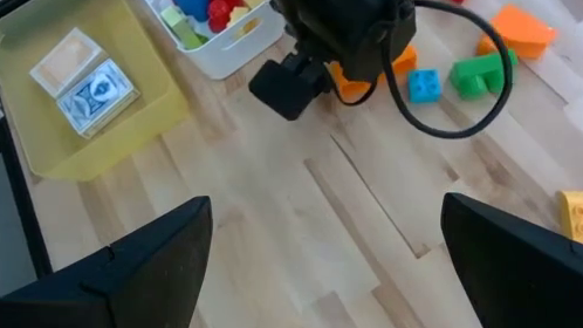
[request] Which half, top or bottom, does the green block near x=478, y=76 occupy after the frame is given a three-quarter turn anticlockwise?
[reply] Bottom
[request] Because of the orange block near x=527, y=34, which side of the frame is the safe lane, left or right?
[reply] Left
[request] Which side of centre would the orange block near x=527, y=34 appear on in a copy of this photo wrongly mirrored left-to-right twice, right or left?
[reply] Right
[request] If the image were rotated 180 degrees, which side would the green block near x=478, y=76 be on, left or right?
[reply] Left
